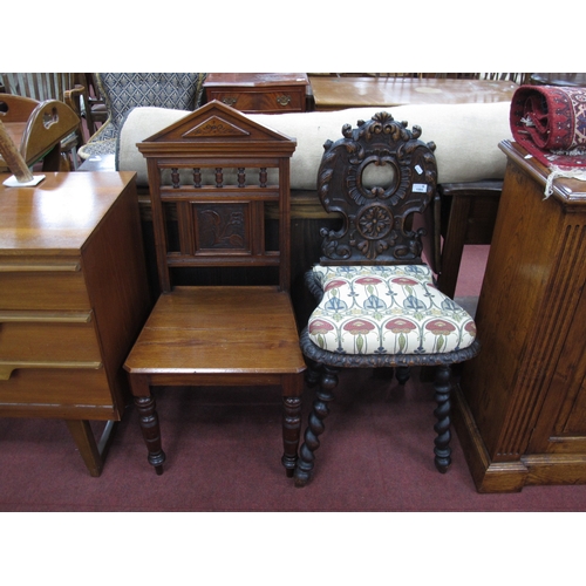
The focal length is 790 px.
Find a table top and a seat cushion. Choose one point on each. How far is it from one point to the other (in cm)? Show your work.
Table top: at (406, 92), depth ≈ 393.0 cm
Seat cushion: at (387, 312), depth ≈ 214.2 cm
Difference in the image plane ≈ 109.4 cm
Depth difference = 393.0 - 214.2 = 178.8 cm
Total distance = sqrt(difference in the image plane^2 + depth difference^2) = sqrt(109.4^2 + 178.8^2) = 209.6 cm
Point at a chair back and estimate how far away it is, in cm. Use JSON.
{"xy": [219, 192], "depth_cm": 226.2}
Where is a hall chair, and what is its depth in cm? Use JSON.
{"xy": [379, 277], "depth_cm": 229.2}
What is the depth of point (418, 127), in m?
2.226
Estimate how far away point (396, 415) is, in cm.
253.8
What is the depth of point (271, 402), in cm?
258.0
